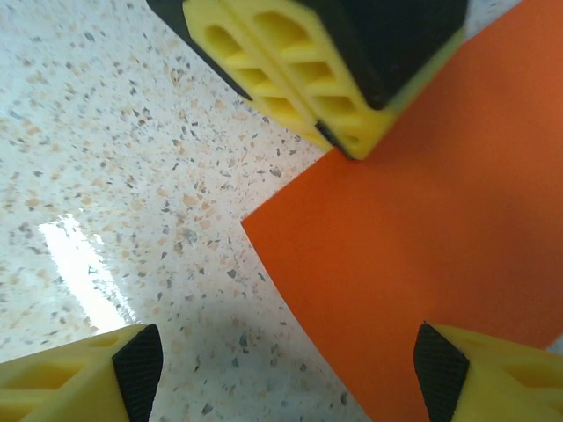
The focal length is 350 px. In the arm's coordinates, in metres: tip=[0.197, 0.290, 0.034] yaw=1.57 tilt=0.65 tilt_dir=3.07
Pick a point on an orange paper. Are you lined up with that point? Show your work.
Orange paper: pixel (438, 229)
Where the gripper would land if lowered straight down: (283, 328)
Gap right in the picture: about 0.055 m
Gap up in the picture: about 0.034 m
Picture right, in the arm's axes = (cos(yaw), sin(yaw)) = (cos(1.57), sin(1.57)) = (0.001, 1.000)
Picture up, in the arm's axes = (-sin(yaw), cos(yaw)) = (-1.000, 0.001)
Move = gap right * picture right + gap up * picture up = 0.055 * (0.001, 1.000) + 0.034 * (-1.000, 0.001) = (-0.034, 0.055) m
New position = tip + move = (0.197, 0.290) + (-0.034, 0.055) = (0.163, 0.345) m
Distance to move = sqrt((-0.034)^2 + 0.055^2) = 0.065 m
Lined up (within 0.02 m)? 0.065 >= 0.02, so no
